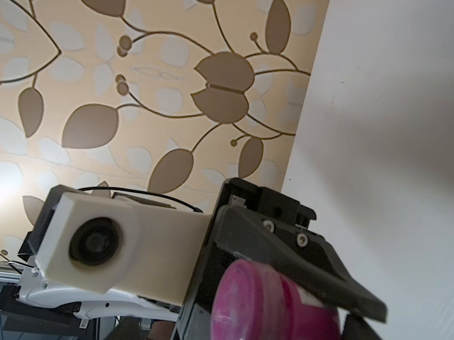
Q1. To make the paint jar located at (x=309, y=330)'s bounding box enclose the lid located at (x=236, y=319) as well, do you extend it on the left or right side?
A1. left

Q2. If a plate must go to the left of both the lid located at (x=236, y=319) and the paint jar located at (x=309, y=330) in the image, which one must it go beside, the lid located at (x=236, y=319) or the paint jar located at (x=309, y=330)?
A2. the lid

